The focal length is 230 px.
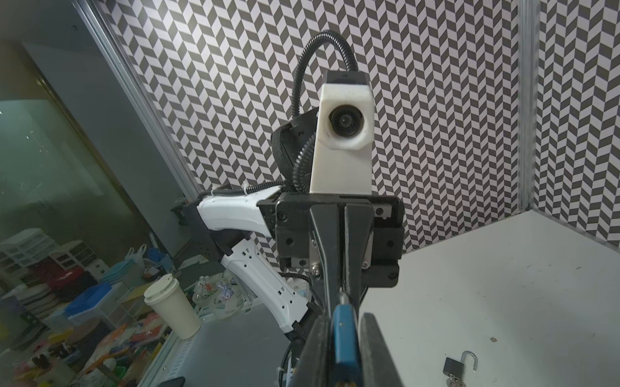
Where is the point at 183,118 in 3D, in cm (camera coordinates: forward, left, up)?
(65.0, 32.2, 18.2)

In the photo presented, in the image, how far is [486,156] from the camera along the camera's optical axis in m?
0.665

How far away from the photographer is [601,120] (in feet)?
1.451

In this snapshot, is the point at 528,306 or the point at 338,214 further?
the point at 528,306

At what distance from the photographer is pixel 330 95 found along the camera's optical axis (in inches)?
5.18

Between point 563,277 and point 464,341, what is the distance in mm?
287

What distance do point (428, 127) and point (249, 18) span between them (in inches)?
21.18

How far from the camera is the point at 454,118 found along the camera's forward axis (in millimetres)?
632

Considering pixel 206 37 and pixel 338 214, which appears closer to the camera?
pixel 338 214

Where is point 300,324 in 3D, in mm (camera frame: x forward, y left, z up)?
(467, 18, -255)

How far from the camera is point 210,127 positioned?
25.92 inches

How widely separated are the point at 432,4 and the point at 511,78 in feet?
0.979

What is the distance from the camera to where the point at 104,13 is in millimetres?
576

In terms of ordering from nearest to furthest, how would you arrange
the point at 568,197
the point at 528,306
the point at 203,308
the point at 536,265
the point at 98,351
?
the point at 528,306 < the point at 536,265 < the point at 568,197 < the point at 203,308 < the point at 98,351

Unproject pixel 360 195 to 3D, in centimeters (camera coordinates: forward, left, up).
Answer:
(17.7, -4.1, -0.2)

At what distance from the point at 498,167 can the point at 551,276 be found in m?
0.342

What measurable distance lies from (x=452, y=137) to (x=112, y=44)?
879 millimetres

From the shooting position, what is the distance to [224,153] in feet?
2.235

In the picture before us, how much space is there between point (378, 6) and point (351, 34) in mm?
84

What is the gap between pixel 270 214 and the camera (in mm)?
296

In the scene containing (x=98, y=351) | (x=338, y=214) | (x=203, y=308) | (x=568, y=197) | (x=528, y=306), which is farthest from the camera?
(x=98, y=351)

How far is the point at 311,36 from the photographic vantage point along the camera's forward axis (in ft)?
1.915

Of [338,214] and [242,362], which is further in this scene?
[242,362]
